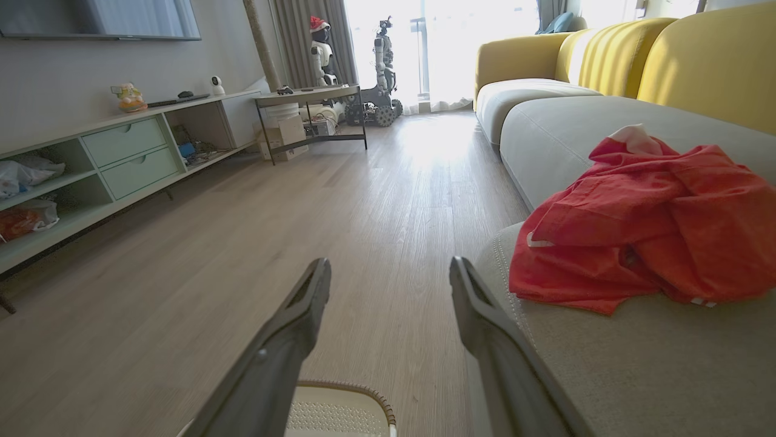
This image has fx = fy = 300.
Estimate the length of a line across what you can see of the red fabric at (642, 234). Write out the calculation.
Real size ≈ 15.2 cm
Edge pixels: (642, 144), (642, 294)
Size in pixels = 294 - 144 = 150 px
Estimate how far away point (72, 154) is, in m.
1.22
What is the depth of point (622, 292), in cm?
28.3
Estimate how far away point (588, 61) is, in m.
1.77
